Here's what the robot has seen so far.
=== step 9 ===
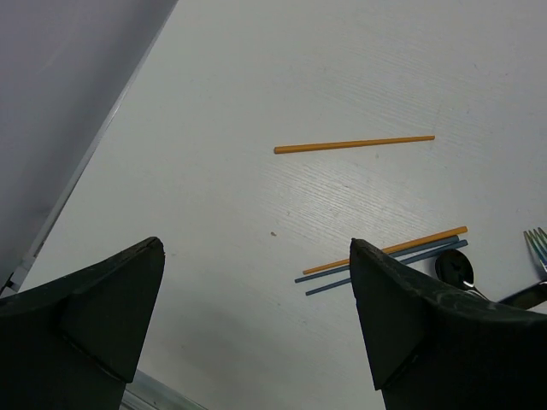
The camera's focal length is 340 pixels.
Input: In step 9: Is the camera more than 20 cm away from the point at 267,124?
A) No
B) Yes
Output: B
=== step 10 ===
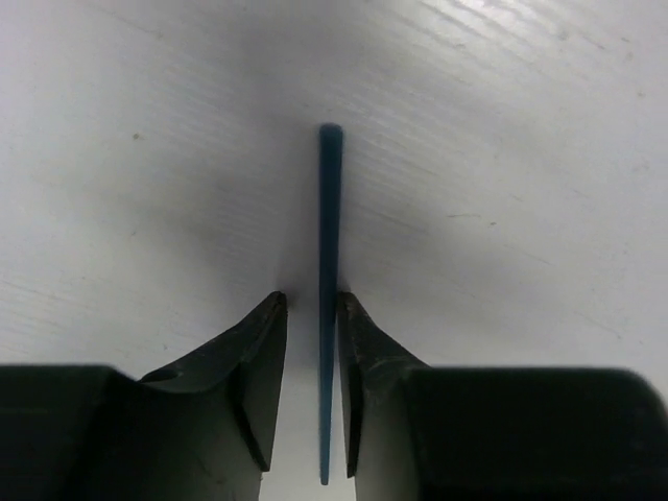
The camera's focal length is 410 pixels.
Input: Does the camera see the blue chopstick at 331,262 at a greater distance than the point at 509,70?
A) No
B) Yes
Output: B
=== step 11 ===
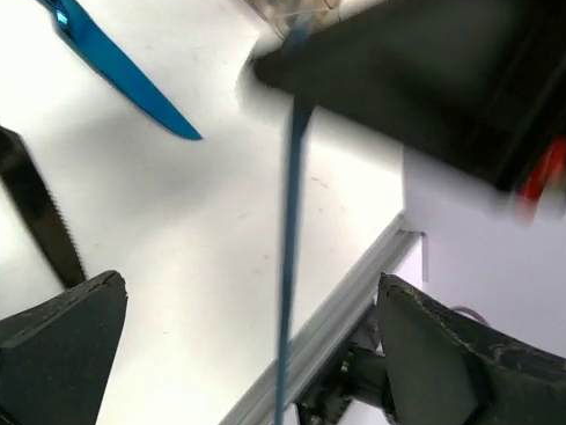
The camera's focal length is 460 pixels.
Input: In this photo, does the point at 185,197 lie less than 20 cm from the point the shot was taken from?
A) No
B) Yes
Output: A
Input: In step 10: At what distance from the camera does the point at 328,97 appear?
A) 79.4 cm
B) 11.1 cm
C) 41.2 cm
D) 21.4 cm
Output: B
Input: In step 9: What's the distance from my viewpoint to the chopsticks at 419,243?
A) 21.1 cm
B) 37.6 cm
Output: B
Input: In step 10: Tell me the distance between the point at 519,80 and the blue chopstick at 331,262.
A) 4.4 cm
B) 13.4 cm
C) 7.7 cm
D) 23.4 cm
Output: C
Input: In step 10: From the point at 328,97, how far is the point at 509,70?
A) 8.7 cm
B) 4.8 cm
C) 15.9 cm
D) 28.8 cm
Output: B
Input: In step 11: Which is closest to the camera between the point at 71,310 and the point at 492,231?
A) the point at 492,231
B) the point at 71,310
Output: B
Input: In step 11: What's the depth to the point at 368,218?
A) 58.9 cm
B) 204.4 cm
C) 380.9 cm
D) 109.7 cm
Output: A
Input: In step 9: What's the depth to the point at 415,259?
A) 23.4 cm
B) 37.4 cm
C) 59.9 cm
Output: B
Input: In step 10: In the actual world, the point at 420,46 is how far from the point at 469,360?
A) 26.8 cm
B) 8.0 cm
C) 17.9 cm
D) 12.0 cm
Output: D
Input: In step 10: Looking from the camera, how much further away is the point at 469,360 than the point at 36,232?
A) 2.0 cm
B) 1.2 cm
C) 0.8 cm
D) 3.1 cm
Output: D
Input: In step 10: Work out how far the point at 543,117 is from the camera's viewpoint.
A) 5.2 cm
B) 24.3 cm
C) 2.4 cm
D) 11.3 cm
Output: D
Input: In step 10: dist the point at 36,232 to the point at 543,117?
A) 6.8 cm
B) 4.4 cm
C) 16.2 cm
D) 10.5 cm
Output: C
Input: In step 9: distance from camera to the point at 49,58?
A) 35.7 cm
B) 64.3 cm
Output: A
